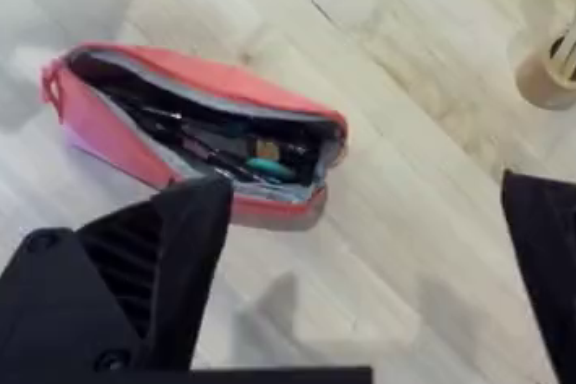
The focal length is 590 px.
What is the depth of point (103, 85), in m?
0.435
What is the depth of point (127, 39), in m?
0.519
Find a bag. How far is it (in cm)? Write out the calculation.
Position in the image: (187, 132)
Endpoints: (48, 65), (325, 182)
Size in the image = sqrt((325 - 48)**2 + (182 - 65)**2) = 301 px
True size ~ 22.0 cm
Depth = focal length * true size / size in the image = 590 * 22.0 / 301 = 43.1 cm
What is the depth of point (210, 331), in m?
0.475
